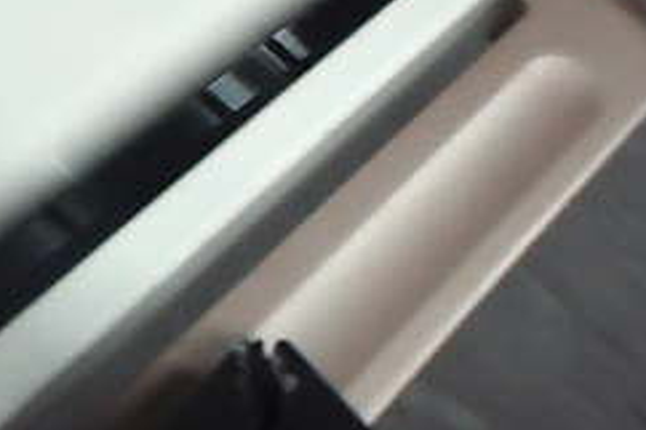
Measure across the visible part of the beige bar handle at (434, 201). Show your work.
Real size ≈ 2.2 cm
Endpoints: (382, 151), (505, 269)
Size in pixels = √((505 - 382)² + (269 - 151)²) = 170 px
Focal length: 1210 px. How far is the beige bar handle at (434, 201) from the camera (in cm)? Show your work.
Distance from the camera = focal length · real size / size in pixels = 1210 · 2.2 / 170 = 15.7 cm
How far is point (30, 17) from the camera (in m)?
0.146
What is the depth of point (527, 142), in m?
0.164
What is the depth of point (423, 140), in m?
0.161
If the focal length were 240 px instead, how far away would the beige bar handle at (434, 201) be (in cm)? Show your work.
Distance from the camera = focal length · real size / size in pixels = 240 · 2.2 / 170 = 3.1 cm
